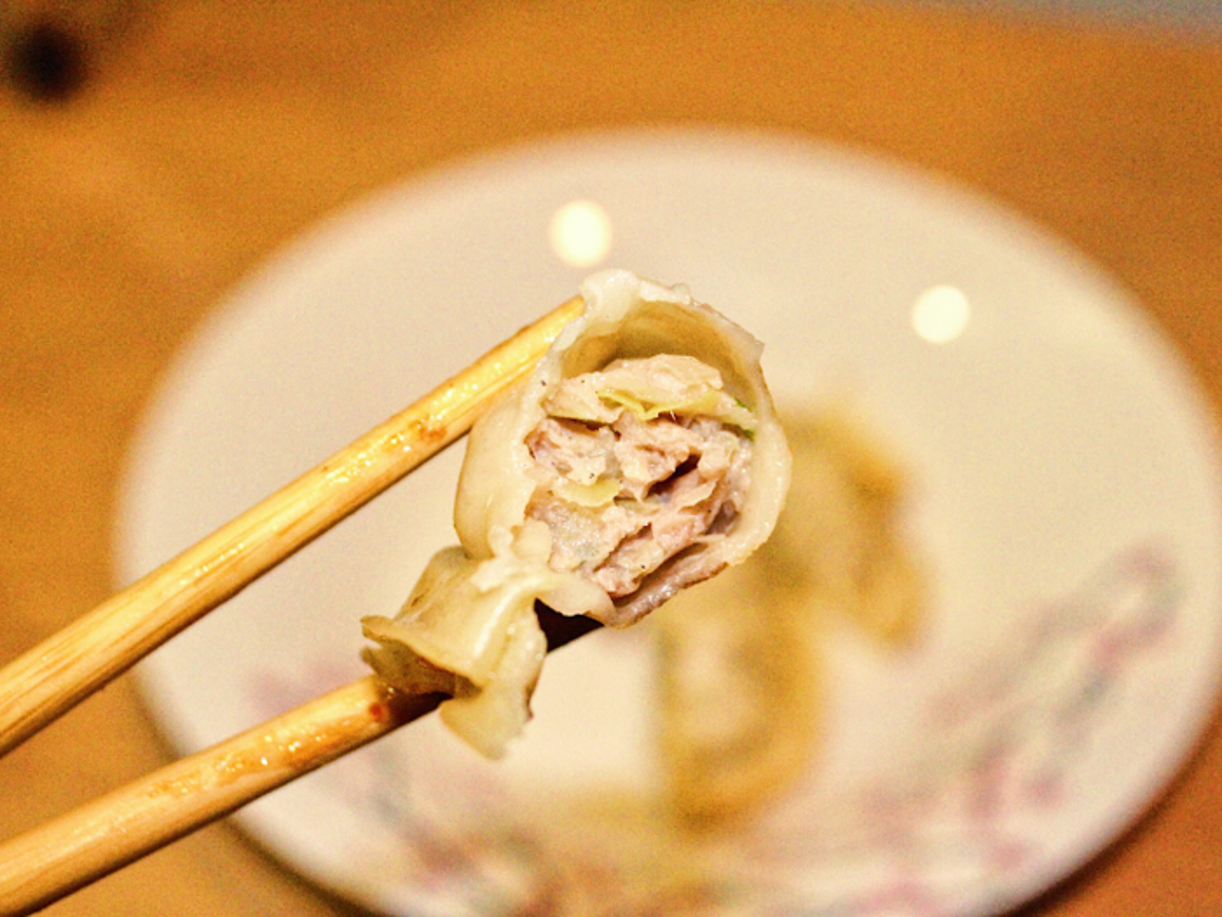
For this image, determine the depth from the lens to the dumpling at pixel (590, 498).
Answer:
16.1 centimeters
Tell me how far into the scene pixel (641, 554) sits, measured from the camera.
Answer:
16.1 centimeters
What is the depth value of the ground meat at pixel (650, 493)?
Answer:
16.5 centimeters
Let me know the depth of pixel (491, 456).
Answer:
15.9 centimeters
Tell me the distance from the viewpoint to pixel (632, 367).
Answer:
16.4 centimeters
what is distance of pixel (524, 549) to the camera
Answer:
15.8 centimeters
